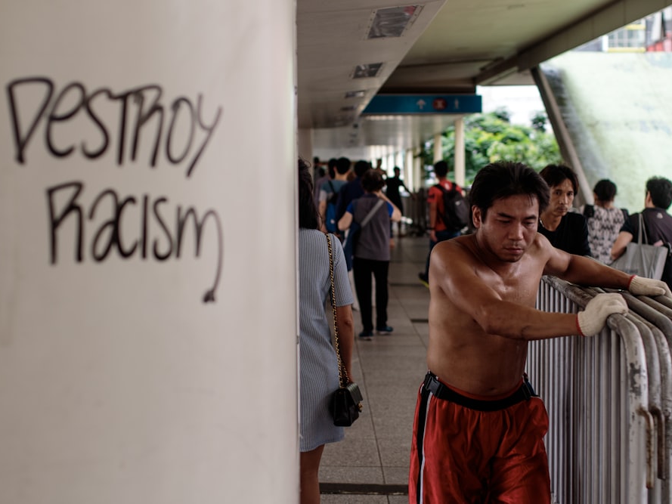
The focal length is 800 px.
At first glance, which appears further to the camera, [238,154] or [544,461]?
[544,461]

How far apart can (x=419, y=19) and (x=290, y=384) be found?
6.21m

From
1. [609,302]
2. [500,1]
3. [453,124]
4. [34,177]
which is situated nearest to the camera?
[34,177]

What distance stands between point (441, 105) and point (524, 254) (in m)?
19.6

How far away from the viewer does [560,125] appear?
1874cm

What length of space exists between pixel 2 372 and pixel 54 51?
0.56m

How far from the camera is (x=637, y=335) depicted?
231 centimetres

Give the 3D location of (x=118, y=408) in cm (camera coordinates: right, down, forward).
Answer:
(-40, 28, 145)

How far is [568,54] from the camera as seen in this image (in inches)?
820

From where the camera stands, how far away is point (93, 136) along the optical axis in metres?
1.40

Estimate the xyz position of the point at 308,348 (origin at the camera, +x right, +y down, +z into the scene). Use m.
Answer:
(-0.12, 0.41, 3.37)

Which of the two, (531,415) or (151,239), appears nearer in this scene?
(151,239)

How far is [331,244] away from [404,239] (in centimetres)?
2325

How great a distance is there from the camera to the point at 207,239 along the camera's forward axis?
5.07 ft

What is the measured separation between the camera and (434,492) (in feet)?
10.2

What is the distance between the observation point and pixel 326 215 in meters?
11.9

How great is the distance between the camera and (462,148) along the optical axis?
28.3 m

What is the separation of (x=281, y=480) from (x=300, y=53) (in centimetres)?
750

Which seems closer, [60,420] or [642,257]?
[60,420]

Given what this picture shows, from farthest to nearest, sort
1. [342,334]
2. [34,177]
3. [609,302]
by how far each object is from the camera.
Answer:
[342,334]
[609,302]
[34,177]

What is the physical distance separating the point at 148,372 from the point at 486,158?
136 ft

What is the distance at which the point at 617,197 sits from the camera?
17382 mm

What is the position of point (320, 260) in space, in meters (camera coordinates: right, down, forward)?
(-0.07, 0.04, 3.44)
